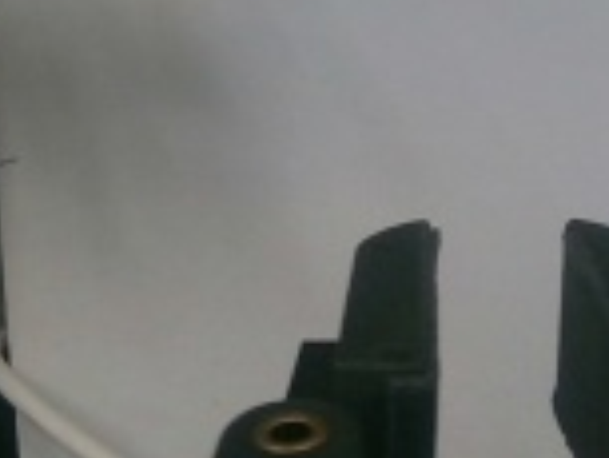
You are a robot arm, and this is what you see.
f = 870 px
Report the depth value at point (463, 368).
27.5 cm

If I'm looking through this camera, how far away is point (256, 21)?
41.6 cm

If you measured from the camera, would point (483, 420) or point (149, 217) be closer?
point (483, 420)

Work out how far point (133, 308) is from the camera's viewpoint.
30.2 cm

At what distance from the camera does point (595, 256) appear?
9.0 cm

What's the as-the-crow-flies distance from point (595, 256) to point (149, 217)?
25.6 cm

